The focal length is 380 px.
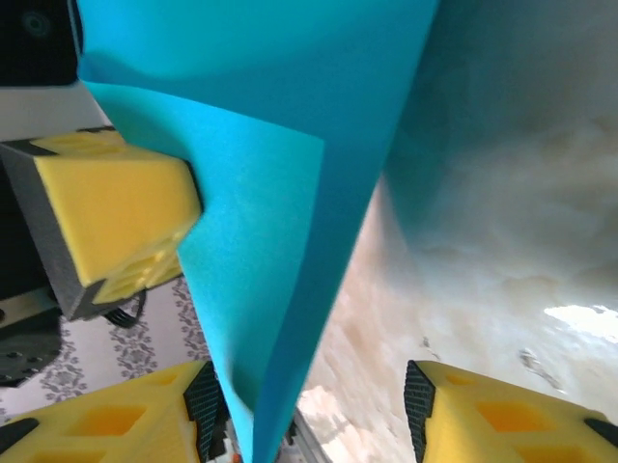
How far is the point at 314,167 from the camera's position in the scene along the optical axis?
7.5 cm

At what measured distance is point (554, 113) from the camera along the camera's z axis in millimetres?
96

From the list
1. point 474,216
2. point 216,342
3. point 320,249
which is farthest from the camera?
point 474,216

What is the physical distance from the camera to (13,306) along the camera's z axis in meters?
0.13

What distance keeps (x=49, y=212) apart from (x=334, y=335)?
21.2 cm

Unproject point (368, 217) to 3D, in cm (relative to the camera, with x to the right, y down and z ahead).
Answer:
(3.0, -0.9, 19.5)

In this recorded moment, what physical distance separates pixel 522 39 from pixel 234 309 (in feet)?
0.34

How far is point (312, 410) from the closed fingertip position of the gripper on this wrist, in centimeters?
31.2

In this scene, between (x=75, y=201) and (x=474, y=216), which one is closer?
(x=75, y=201)

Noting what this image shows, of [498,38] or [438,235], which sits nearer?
[498,38]

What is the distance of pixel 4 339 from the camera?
0.14 m

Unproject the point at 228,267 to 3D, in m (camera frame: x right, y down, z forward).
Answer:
(-0.020, 0.008, 0.092)

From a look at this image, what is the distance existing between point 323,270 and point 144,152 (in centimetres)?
5.8

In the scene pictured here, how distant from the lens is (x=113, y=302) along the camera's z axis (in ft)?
0.42

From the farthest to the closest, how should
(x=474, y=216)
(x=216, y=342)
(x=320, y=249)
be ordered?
(x=474, y=216) → (x=216, y=342) → (x=320, y=249)

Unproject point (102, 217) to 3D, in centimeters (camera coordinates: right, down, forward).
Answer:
(-5.1, -0.5, 9.3)

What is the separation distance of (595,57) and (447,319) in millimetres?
101

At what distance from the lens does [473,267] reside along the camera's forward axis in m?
0.13

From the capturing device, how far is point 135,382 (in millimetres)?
78

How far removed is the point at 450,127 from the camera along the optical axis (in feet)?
0.43

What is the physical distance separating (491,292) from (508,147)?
0.161ft

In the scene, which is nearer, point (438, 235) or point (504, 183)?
point (504, 183)

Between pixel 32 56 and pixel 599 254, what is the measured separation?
190mm

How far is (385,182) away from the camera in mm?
174

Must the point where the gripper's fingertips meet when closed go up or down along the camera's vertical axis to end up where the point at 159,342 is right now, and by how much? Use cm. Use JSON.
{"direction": "down", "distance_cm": 18.8}

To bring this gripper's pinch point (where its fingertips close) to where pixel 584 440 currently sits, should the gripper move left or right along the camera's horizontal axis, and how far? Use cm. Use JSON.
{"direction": "right", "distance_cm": 4.1}

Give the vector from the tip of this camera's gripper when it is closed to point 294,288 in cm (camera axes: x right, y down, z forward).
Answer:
(-0.4, -2.4, -1.2)
